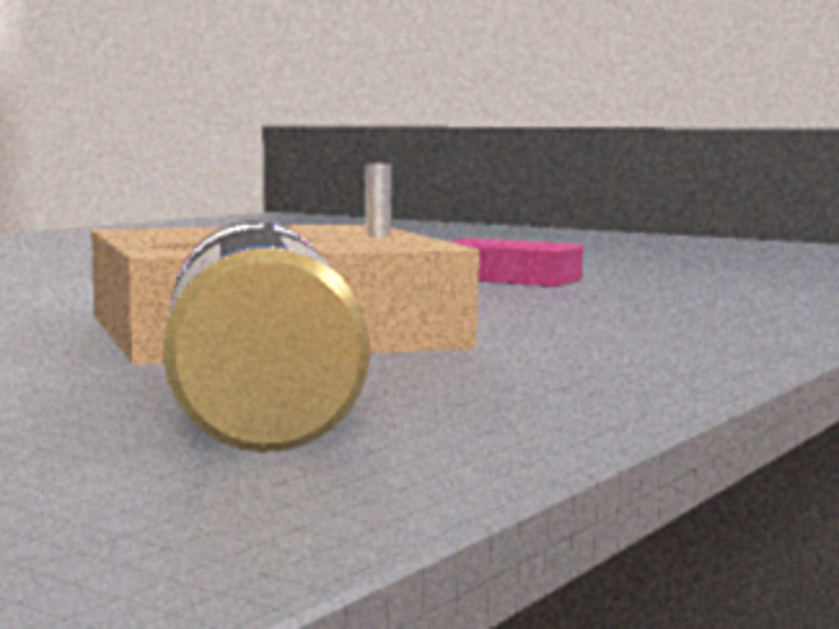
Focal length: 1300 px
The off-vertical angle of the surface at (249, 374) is 0 degrees.
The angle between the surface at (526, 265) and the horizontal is 90 degrees.
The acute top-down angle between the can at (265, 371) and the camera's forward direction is 9 degrees.
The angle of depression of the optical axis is 8 degrees.
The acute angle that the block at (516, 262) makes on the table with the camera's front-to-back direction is 61 degrees.
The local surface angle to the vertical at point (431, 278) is 0 degrees.
